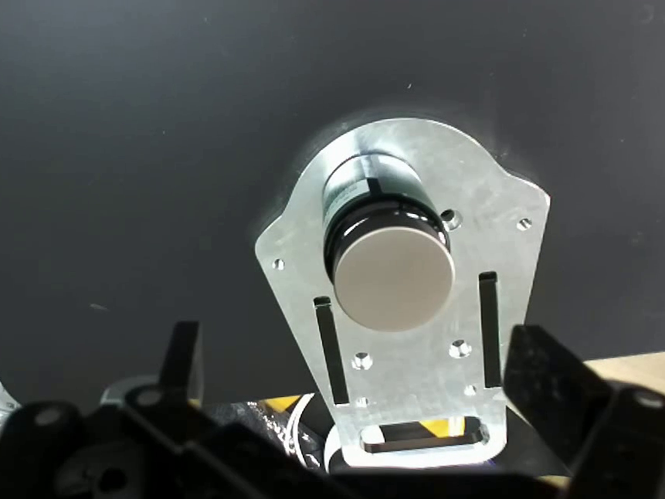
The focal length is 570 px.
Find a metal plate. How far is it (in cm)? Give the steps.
Location: (422, 385)
Opposite edges: (262, 269), (524, 317)
Size in pixels = sqrt((524 - 262)**2 + (317 - 269)**2) = 266 px
Real size ~ 18.5 cm
Depth = focal length * real size / size in pixels = 570 * 18.5 / 266 = 39.6 cm
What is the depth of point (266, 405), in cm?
68.0
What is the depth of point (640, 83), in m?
0.34
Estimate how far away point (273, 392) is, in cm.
47.3
